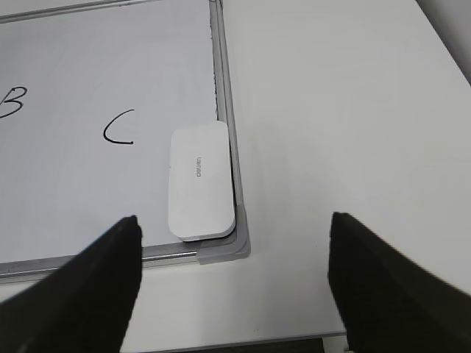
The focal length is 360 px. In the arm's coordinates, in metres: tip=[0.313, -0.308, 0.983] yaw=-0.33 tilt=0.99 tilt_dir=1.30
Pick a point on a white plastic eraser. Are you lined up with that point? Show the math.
White plastic eraser: pixel (202, 213)
Where the gripper would land if lowered vertically: (250, 330)
Error right in the image ≈ -0.040 m
Error up in the image ≈ 0.092 m
Image right, in the arm's axes = (cos(yaw), sin(yaw)) = (cos(-0.33), sin(-0.33)) = (0.946, -0.324)
Image up, in the arm's axes = (-sin(yaw), cos(yaw)) = (0.324, 0.946)
Move = error right * image right + error up * image up = -0.040 * (0.946, -0.324) + 0.092 * (0.324, 0.946) = (-0.008, 0.100) m
New position = tip + move = (0.313, -0.308) + (-0.008, 0.100) = (0.305, -0.208) m
Length of the move = sqrt((-0.008)^2 + 0.100^2) = 0.100 m
Lined up (within 0.02 m)? 0.100 >= 0.02, so no
